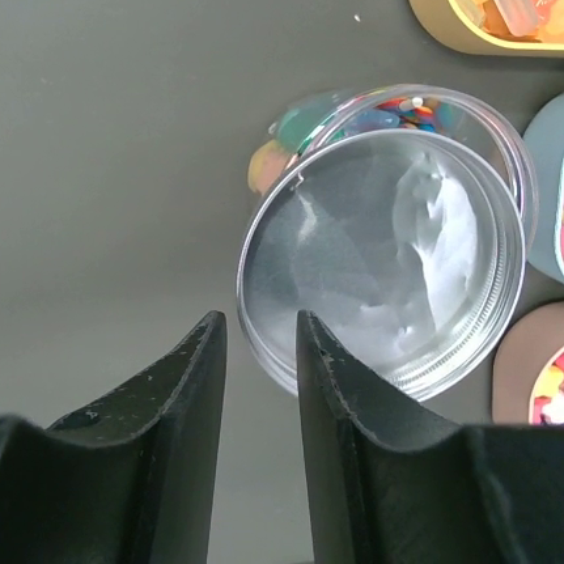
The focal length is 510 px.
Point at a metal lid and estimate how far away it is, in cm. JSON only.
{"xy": [391, 236], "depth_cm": 16.1}
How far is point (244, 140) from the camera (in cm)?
24.1
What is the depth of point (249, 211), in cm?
25.0
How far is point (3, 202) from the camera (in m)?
0.232
